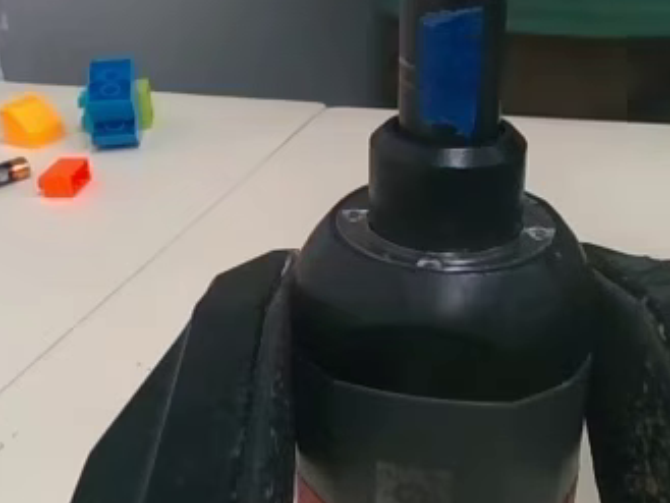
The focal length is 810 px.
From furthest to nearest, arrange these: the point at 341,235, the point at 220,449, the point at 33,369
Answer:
the point at 33,369 → the point at 341,235 → the point at 220,449

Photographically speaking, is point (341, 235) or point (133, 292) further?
point (133, 292)

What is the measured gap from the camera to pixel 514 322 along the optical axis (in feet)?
0.249

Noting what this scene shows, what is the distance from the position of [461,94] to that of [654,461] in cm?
3.7

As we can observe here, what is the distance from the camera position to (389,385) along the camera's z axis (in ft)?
0.257

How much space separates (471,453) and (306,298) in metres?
0.022

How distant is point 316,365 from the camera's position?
8.3cm

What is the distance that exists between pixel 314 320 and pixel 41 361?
292 mm

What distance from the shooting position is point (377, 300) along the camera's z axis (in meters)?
0.078

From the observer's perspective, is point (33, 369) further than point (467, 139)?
Yes

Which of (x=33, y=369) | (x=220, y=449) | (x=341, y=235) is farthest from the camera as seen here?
(x=33, y=369)

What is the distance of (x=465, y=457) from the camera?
8.0cm

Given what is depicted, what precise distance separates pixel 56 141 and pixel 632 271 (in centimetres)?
58.2

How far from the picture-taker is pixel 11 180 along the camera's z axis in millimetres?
530

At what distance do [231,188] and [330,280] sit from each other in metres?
0.428

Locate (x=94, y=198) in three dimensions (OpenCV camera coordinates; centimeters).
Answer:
(-14.7, -3.2, 50.2)

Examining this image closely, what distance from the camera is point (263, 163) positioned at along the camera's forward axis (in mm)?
537

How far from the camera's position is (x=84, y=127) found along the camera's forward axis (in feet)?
1.940

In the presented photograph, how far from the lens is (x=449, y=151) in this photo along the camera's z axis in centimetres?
7.8

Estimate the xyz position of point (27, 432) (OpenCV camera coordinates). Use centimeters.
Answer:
(-11.2, 6.6, 30.5)

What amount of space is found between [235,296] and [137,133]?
517mm

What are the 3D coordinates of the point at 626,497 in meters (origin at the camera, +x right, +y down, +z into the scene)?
(0.028, 0.024, 0.079)
